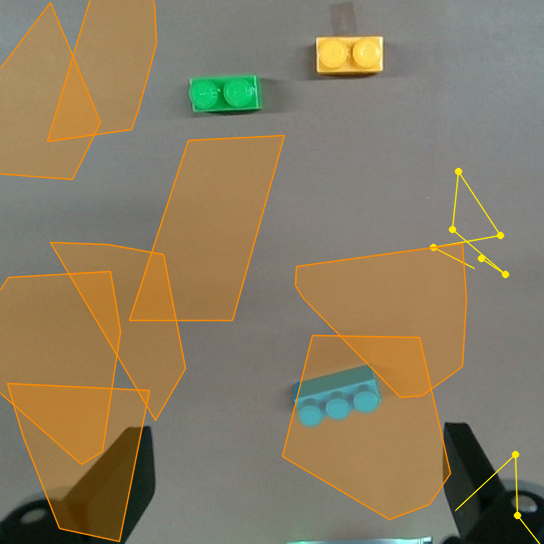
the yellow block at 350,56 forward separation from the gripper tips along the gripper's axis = 31.7 centimeters
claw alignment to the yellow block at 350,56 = right by 2.8 centimeters, up by 21.6 centimeters
